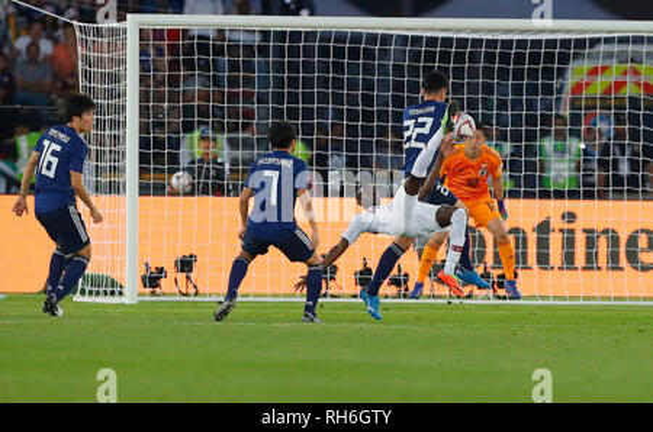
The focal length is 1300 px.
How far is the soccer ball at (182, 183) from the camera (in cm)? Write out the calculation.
Edge pixels: (169, 181), (192, 181)
True span ≈ 30.7 cm
Apparent span = 192 - 169 = 23 px
Depth = focal length × true span / apparent span = 1300 × 30.7 / 23 = 1735.2 cm
